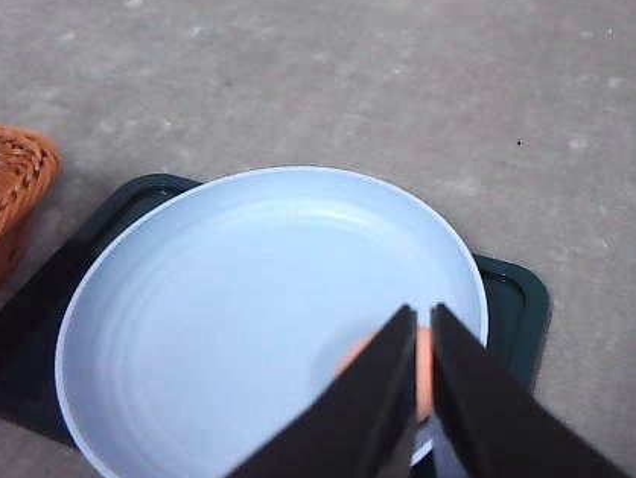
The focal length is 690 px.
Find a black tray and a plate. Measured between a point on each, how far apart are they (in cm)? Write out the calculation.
Black tray: at (6, 375), depth ≈ 33.5 cm
Plate: at (210, 325), depth ≈ 35.3 cm
Difference in the image plane ≈ 9.5 cm
Depth difference = 35.3 − 33.5 = 1.8 cm
Total distance = √(difference in the image plane² + depth difference²) = √(9.5² + 1.8²) = 9.7 cm
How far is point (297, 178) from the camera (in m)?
0.40
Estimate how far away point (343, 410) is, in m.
0.08
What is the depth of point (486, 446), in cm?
7.7
